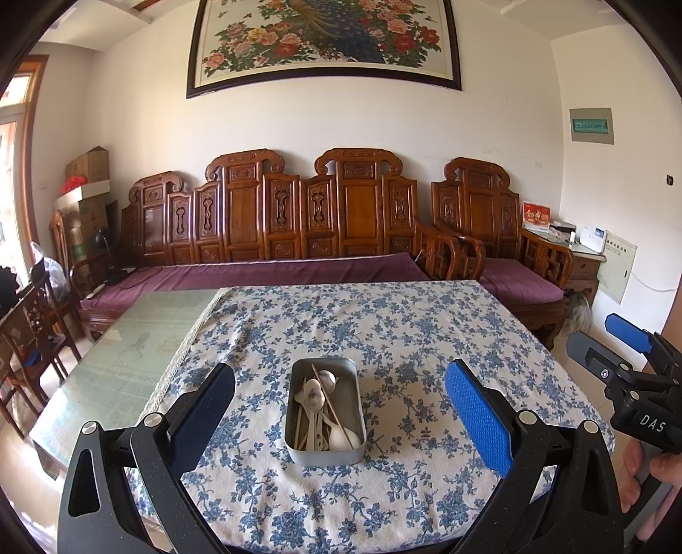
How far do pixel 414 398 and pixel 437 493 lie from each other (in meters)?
0.206

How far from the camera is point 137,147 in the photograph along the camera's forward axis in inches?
50.26

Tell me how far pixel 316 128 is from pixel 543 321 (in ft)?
5.607

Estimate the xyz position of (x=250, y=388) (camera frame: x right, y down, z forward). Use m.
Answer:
(-0.185, 0.203, 0.490)

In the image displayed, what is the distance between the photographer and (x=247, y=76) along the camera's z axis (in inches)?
45.65

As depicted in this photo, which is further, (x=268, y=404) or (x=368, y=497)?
(x=268, y=404)

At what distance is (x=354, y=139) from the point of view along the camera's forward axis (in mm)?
1400

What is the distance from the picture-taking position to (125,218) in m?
1.422

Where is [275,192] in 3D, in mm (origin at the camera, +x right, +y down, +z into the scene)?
(-391, -580, 1456)

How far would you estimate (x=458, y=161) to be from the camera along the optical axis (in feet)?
4.641

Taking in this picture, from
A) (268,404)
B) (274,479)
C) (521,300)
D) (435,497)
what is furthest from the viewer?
(521,300)

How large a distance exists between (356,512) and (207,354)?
1.617 feet

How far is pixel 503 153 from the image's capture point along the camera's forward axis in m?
1.399

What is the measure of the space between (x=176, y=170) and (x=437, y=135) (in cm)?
174.7

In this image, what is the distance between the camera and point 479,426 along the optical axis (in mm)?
77

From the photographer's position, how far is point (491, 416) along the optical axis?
71mm

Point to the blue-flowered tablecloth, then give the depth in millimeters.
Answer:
(405,324), 703 millimeters

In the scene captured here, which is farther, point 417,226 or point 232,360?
point 417,226
